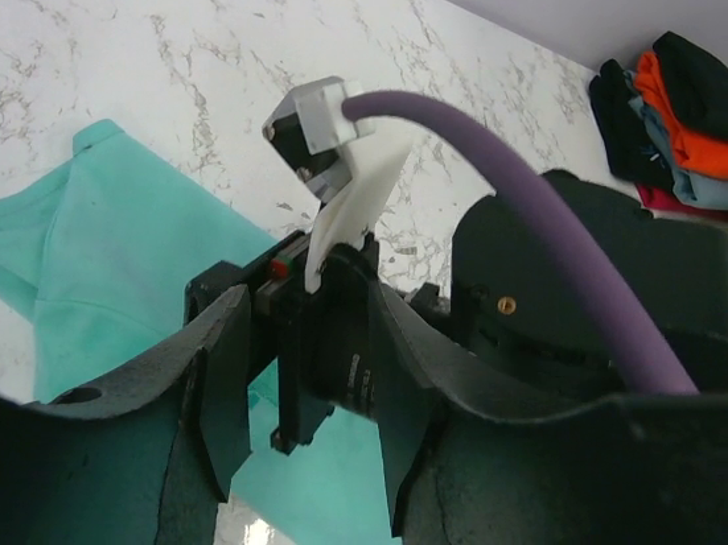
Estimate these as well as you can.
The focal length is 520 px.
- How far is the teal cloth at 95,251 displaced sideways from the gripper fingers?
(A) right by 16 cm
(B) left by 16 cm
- B
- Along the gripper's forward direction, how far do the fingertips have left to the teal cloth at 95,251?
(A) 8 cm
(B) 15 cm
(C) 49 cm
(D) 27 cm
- B
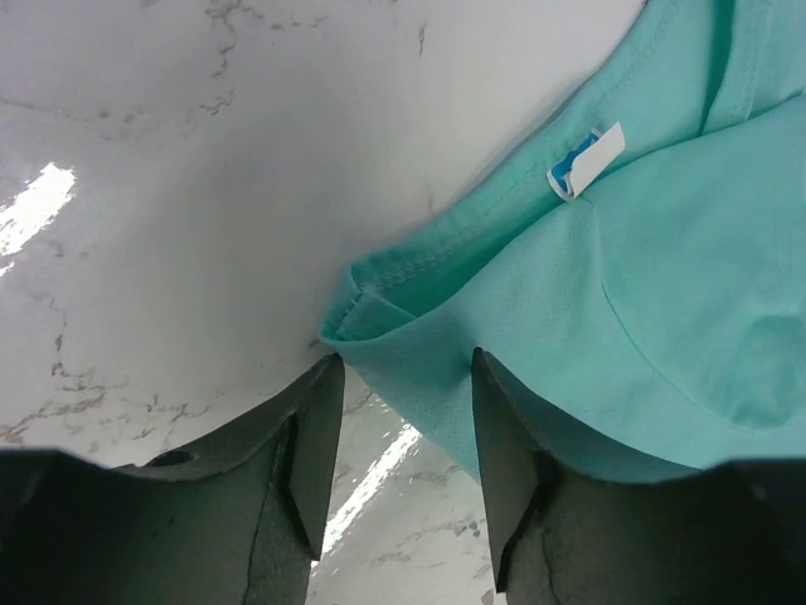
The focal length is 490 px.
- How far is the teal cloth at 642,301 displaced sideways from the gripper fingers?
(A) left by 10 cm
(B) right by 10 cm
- B
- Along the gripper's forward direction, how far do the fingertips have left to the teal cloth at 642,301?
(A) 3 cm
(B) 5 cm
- B
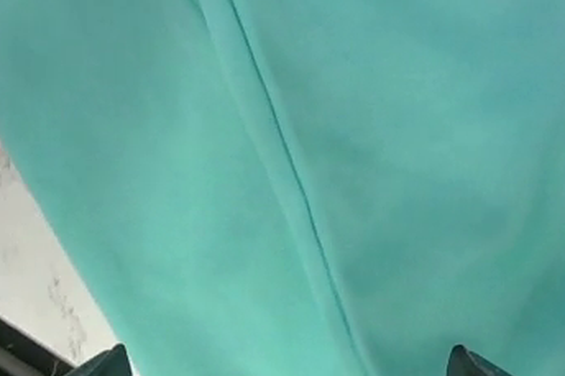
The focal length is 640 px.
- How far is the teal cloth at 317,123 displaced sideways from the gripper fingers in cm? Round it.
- right by 1 cm
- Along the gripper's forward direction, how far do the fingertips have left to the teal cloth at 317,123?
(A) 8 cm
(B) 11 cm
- B
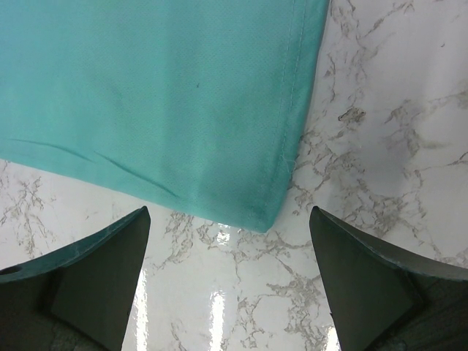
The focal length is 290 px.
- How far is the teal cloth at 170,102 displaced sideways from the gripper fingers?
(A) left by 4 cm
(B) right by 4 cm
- A
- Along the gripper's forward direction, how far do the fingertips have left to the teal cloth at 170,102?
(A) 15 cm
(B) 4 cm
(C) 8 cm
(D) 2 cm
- C
